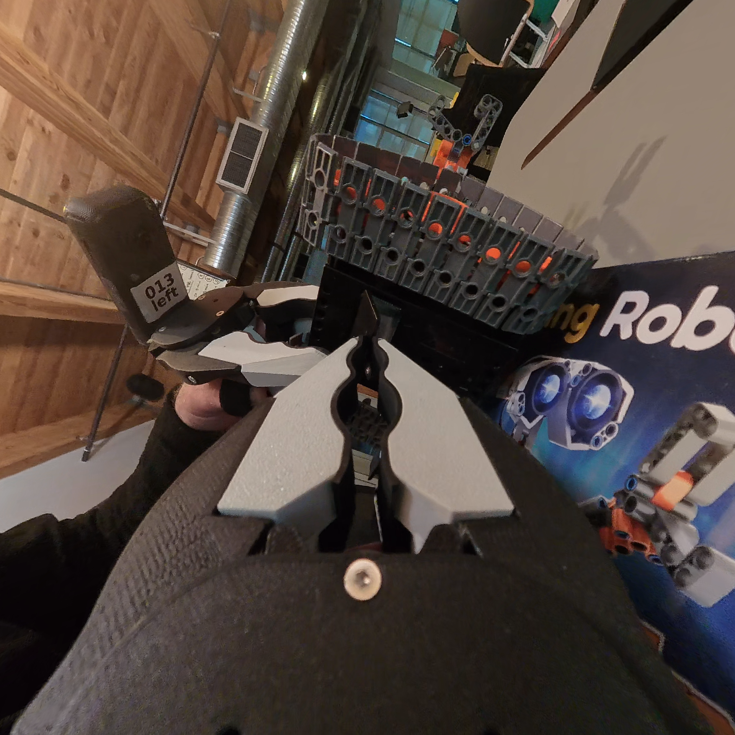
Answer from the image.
So how far is the black block at [429, 338] from the track at [437, 238], in metres? Answer: 0.05 m
does the track at [437, 238] exceed 0.2 m in distance from the camera Answer: nope
Does pixel [247, 82] appear deeper in the image than the metal duct at [258, 139]? Answer: yep
what is distance of the black block at [429, 338] to the camera
Answer in metres. Answer: 0.16 m
I want the one farther from the camera, pixel [555, 316] or pixel [486, 161]. Answer: pixel [486, 161]
how far past pixel [212, 402] is pixel [148, 135], depth-wise
Answer in metres. Answer: 2.60 m
Is pixel [193, 57] or is pixel [424, 244] the farther one from the camera? Answer: pixel [193, 57]
Give an estimate of the distance between the metal duct at [258, 139] and pixel [193, 57]. Answer in metres. Answer: 0.77 m
